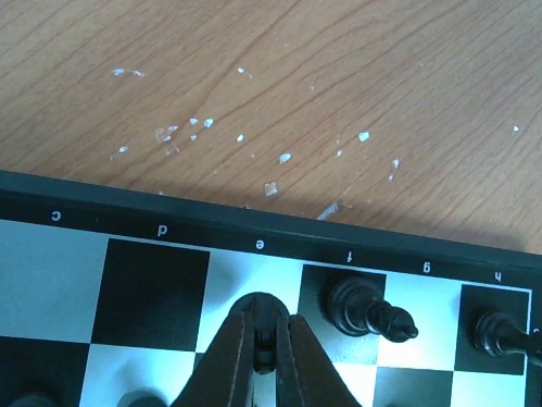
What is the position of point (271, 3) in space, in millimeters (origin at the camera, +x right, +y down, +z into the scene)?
(0, -78, 164)

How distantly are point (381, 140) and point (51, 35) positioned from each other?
0.424 feet

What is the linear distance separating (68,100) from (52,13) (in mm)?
31

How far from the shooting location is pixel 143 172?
14.9 centimetres

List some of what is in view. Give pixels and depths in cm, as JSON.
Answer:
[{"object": "black bishop", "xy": [367, 311], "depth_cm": 13.1}, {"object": "rook", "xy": [520, 338], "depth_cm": 14.7}, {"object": "wooden table", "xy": [265, 56], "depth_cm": 16.2}]

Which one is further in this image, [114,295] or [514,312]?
[514,312]

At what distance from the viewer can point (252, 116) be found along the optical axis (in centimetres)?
16.0

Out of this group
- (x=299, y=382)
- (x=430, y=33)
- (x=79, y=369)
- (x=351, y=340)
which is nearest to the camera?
(x=299, y=382)

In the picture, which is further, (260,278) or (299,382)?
(260,278)

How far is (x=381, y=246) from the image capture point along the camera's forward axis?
0.15 m

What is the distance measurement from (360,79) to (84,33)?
106 mm

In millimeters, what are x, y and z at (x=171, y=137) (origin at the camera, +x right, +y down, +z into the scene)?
(-36, -24, 152)

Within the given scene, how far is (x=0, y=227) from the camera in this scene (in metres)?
0.12

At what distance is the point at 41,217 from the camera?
0.12 metres

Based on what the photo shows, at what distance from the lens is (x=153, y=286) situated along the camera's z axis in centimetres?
13.2

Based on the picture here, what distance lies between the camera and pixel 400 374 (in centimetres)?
15.2

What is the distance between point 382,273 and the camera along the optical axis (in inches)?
5.99

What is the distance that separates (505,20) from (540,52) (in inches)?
0.92
